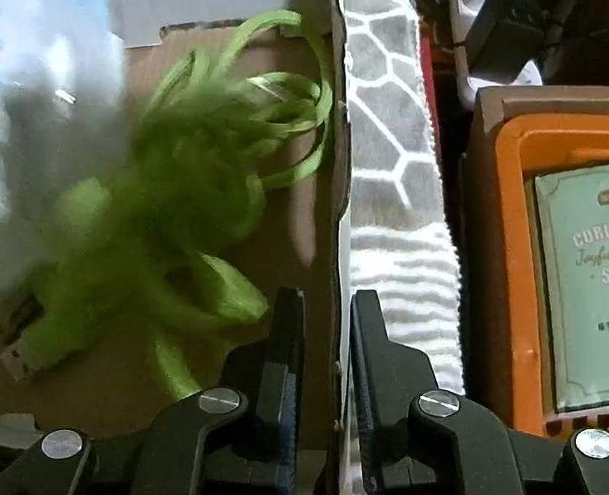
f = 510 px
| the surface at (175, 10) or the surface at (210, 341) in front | the surface at (210, 341) |
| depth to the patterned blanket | 7.9 inches |
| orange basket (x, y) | (512, 201) |
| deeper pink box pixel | not in view |
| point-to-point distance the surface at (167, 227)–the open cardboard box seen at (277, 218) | 1.5 inches |
